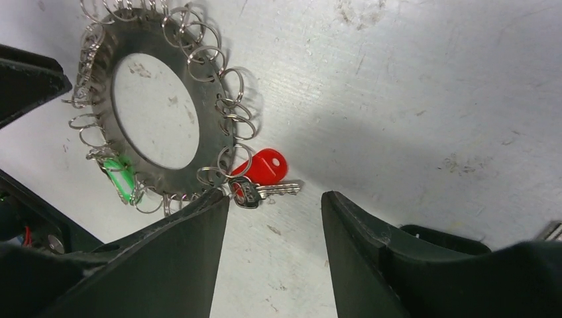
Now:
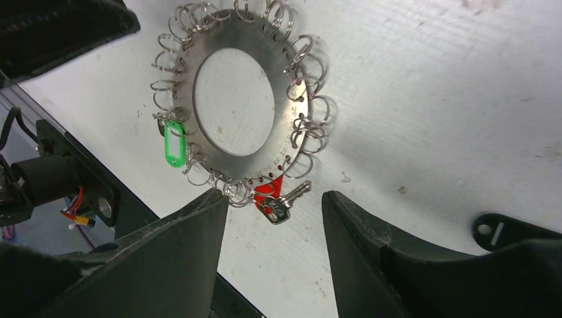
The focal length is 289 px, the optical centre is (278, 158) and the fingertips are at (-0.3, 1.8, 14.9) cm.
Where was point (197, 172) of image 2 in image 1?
[149, 198]
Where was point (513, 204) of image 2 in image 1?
[424, 215]
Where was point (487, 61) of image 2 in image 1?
[377, 76]
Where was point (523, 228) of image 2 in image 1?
[438, 237]
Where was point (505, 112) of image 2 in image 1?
[402, 127]
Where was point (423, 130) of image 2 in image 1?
[332, 149]
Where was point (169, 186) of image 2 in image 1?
[117, 218]
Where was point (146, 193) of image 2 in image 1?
[94, 227]
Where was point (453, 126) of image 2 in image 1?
[358, 143]
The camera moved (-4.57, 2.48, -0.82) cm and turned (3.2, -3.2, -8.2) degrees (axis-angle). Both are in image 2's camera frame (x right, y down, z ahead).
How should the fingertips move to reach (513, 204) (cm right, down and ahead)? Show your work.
Match in image 1: (424, 215)
Lens distortion: small
Without the rotation = (424, 215) rotated by (-3.2, 3.2, 8.2) degrees = (436, 256)
Disparity in x = 436 - 513 = -77 px
Pixels from centre = 436 - 278 = 158 px
Depth = (focal length × move right - pixels from centre × move ahead) / disparity = (289 × (-4.57) - 158 × (-0.82)) / (-77) = (-1320.73 - (-129.56)) / (-77) = -1191.17 / (-77) = 15.5 cm
Right of the camera ≈ 12.8 cm
Down from the camera ≈ 2.5 cm
From the fingertips = (right, down, depth) - fingertips = (12.8, 2.5, 15.5) - (-0.3, 1.8, 14.9) = (13.1, 0.7, 0.6) cm
Would the fingertips close on that exact spot? no
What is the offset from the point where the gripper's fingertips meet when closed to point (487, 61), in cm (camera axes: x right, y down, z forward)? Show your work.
Match in image 1: (377, 76)
Lens distortion: small
Without the rotation = (377, 76) rotated by (-3.2, 3.2, 8.2) degrees = (404, 108)
Disparity in x = 404 - 487 = -83 px
Pixels from centre = 404 - 278 = 126 px
Depth = (focal length × move right - pixels from centre × move ahead) / disparity = (289 × (-4.57) - 126 × (-0.82)) / (-83) = (-1320.73 - (-103.32)) / (-83) = -1217.41 / (-83) = 14.7 cm
Right of the camera ≈ 10.8 cm
Down from the camera ≈ -5.0 cm
From the fingertips = (right, down, depth) - fingertips = (10.8, -5.0, 14.7) - (-0.3, 1.8, 14.9) = (11.1, -6.8, -0.2) cm
Would the fingertips close on that exact spot? no
